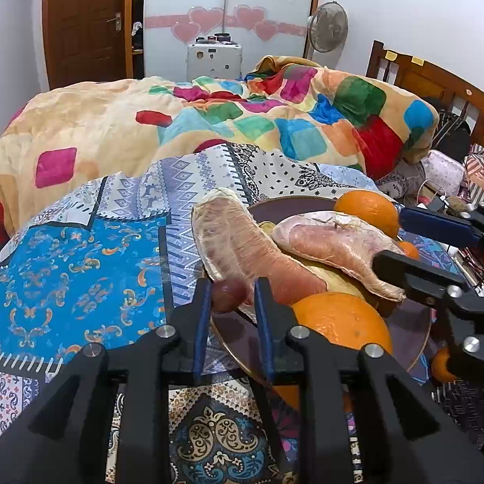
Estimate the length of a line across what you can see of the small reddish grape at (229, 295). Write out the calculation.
Physical size ~ 1.8 cm
Endpoints: (229, 278), (229, 312)
Size in the image = 312 - 278 = 34 px
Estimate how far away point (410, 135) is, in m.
0.464
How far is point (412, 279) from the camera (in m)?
0.091
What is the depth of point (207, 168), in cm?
35.9
